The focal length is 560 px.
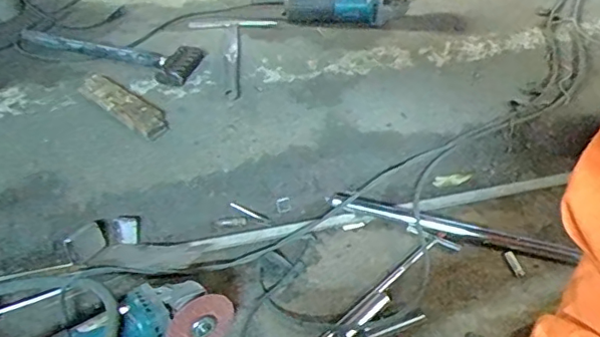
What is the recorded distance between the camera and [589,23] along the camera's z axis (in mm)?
1090

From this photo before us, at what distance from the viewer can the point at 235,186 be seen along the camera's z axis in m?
0.817

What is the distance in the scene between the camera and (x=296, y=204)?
0.823 meters

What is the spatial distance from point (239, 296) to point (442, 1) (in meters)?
0.815

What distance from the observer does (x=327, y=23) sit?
1103 millimetres

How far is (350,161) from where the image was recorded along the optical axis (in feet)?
2.785

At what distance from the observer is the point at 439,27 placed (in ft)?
3.631

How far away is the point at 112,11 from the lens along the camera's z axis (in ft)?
3.988

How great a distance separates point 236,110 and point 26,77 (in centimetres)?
37.5

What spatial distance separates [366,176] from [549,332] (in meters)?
0.507

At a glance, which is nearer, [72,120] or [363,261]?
[363,261]

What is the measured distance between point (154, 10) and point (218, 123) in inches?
17.65

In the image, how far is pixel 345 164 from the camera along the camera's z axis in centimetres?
84.6

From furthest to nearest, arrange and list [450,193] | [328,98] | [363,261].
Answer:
1. [328,98]
2. [450,193]
3. [363,261]

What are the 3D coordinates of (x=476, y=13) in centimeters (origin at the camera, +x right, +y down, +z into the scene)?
(36.1, -31.8, 115.5)

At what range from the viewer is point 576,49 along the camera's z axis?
3.354 feet

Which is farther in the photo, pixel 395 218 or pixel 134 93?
pixel 134 93

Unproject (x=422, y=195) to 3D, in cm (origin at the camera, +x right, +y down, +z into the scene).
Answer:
(18.0, 3.9, 82.6)

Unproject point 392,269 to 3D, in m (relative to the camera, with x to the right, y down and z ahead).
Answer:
(0.120, 0.131, 0.730)

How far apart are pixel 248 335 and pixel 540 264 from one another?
0.386 metres

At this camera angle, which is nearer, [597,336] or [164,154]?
[597,336]

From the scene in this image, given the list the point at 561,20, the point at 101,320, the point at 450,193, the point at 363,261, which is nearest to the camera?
the point at 101,320

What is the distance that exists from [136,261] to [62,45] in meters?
0.519
